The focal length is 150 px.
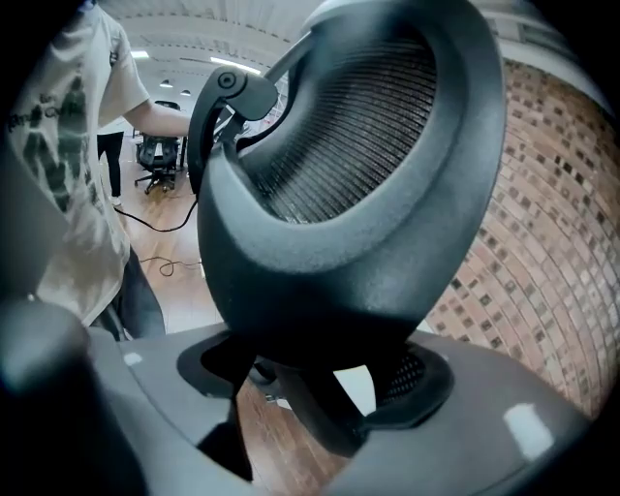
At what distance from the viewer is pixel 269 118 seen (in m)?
1.868

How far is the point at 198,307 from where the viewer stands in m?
0.830

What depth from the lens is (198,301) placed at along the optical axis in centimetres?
85.6
